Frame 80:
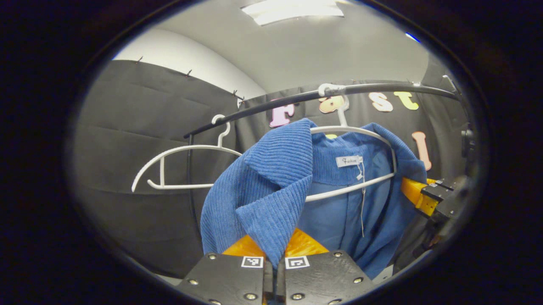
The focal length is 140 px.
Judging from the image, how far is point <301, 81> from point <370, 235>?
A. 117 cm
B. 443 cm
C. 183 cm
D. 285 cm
D
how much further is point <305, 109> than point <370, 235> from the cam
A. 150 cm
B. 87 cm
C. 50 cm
B
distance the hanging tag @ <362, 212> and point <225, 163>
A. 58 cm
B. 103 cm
B
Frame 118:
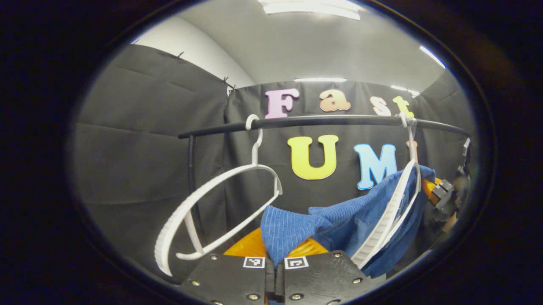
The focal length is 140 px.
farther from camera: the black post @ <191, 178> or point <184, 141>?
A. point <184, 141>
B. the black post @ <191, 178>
A
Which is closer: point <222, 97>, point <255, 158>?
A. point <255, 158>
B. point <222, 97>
A
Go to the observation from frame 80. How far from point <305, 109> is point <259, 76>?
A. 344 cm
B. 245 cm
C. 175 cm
C
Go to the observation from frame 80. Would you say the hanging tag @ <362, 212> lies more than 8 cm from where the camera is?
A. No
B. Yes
B
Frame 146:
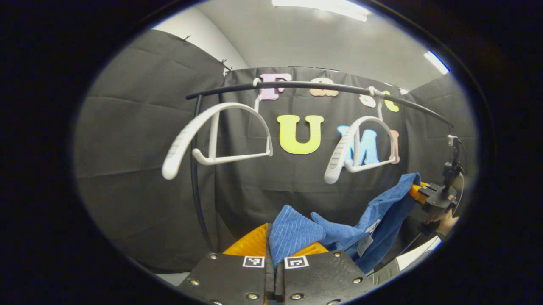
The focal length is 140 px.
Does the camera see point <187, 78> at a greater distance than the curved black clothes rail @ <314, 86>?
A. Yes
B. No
A
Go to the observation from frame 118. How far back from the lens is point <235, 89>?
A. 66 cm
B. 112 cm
B
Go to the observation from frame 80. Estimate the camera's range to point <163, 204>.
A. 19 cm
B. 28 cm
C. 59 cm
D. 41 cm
C
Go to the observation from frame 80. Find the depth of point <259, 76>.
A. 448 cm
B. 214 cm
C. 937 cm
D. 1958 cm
B
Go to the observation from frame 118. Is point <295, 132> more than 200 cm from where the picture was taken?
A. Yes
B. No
B
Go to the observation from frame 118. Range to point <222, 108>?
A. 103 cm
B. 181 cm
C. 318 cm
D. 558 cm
A
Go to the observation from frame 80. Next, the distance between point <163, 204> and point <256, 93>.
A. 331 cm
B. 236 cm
B
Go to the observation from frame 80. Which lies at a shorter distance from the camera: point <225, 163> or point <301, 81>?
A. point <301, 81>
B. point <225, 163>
B
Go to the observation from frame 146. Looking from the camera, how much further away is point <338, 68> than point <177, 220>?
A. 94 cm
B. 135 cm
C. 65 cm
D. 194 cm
B
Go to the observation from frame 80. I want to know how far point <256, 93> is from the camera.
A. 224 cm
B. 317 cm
A
